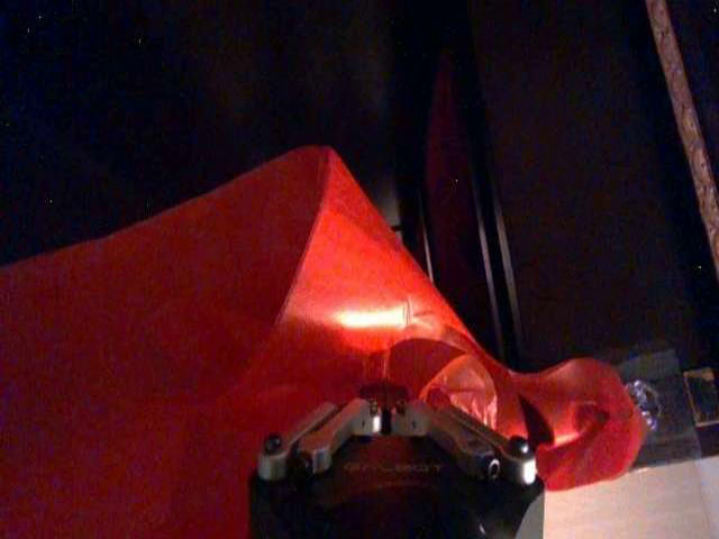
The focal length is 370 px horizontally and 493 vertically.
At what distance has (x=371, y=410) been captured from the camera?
0.172m

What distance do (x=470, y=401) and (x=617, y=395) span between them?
3.56 inches

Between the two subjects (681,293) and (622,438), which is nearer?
(622,438)

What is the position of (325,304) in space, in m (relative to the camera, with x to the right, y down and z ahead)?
(-0.020, 0.012, 0.190)

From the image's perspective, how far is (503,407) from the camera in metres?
0.205

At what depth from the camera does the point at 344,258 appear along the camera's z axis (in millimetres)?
193

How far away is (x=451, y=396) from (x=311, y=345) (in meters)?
0.078

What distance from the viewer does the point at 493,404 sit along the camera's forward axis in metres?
0.203

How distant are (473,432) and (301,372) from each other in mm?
89

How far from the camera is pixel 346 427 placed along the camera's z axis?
0.154 m

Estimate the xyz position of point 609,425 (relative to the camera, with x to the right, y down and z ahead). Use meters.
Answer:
(0.140, 0.065, 0.207)

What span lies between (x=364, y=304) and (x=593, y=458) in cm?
14.5

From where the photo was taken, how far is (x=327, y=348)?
7.51 inches

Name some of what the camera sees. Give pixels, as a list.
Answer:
- bag [226,316]

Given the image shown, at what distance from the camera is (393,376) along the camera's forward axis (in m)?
0.197

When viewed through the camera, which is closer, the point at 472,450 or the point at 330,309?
the point at 472,450

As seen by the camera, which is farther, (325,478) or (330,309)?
(330,309)

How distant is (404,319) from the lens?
206 mm
